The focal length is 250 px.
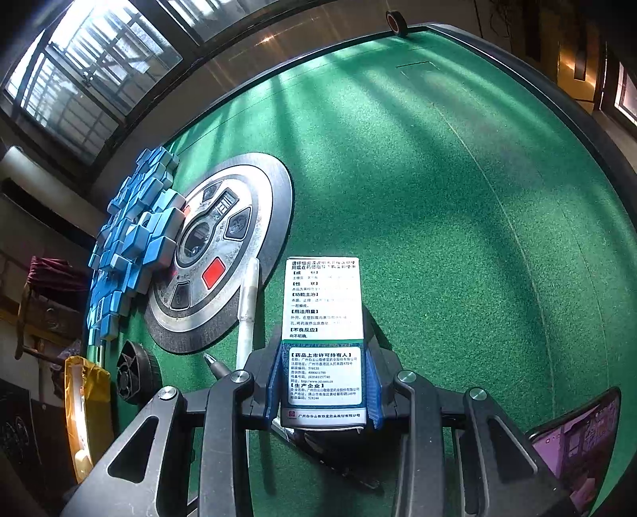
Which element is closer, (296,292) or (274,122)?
(296,292)

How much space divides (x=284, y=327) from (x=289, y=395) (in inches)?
1.13

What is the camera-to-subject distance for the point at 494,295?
0.107 m

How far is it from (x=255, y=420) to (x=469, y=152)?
0.207m

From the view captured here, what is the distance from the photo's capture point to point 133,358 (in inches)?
6.68

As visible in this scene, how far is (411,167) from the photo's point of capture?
0.161 metres

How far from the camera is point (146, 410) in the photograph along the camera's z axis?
0.053 metres

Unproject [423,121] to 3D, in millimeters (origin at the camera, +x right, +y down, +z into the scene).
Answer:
(92, -131, 175)

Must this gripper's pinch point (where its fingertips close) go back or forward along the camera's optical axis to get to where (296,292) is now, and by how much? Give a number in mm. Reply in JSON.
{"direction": "back", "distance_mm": 22}

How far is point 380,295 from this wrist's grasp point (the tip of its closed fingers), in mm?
40

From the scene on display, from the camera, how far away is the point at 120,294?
0.246m

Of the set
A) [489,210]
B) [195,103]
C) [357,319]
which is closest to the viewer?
[357,319]

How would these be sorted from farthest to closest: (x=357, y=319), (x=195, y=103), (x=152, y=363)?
(x=195, y=103) > (x=152, y=363) > (x=357, y=319)

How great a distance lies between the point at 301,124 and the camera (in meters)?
0.243

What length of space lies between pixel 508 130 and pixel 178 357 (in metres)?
0.351

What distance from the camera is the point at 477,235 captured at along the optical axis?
12.3 cm

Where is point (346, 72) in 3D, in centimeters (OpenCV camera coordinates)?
(3.8, -28.6, 27.0)

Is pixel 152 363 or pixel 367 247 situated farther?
pixel 152 363

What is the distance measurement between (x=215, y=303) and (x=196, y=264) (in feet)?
0.178

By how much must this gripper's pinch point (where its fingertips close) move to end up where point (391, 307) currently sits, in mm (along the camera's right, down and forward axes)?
(39, -15, 1)

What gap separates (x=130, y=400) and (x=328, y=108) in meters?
0.373

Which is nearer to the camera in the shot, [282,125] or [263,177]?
[263,177]

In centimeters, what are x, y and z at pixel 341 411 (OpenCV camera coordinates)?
(0.8, 5.5, 8.3)

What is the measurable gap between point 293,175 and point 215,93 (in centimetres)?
119.1

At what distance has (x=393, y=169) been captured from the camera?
0.545 ft

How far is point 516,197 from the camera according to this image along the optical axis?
0.118 meters

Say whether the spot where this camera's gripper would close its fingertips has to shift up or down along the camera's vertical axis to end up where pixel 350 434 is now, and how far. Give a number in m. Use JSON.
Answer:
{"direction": "down", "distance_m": 0.053}
